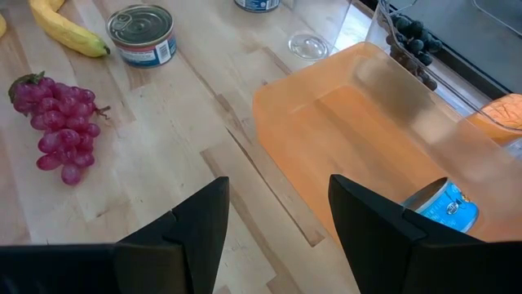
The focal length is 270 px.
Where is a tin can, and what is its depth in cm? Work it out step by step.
Position in the image: (140, 24)
Endpoints: (112, 40), (172, 32)
Span in pixels = √((172 - 112)² + (40 - 32)²) = 61 px
Physical span ≈ 7.6 cm
Distance = focal length × physical span / span in pixels = 270 × 7.6 / 61 = 33.6 cm
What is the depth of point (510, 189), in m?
0.27
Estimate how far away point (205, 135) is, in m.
0.32
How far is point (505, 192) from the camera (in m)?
0.27
